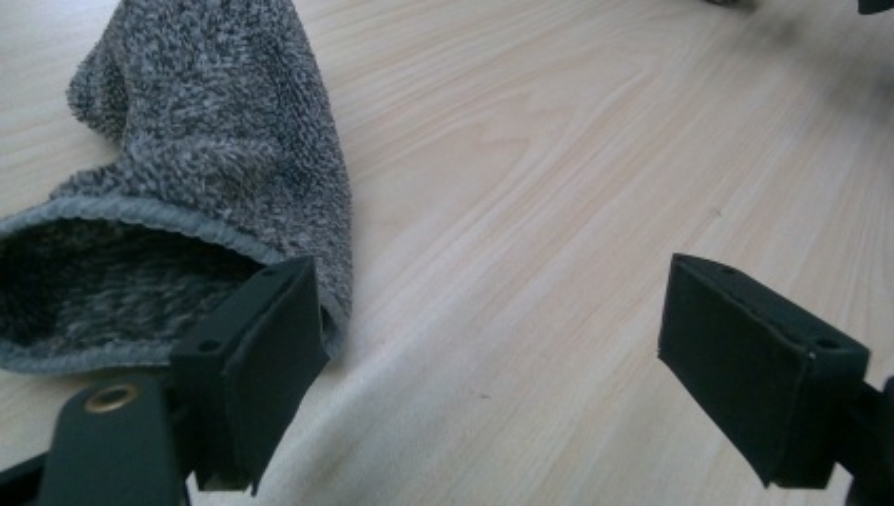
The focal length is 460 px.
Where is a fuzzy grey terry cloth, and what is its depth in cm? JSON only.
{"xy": [218, 199], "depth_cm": 10.4}
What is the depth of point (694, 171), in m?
0.229
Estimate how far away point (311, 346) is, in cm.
8.9
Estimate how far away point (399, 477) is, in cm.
12.9
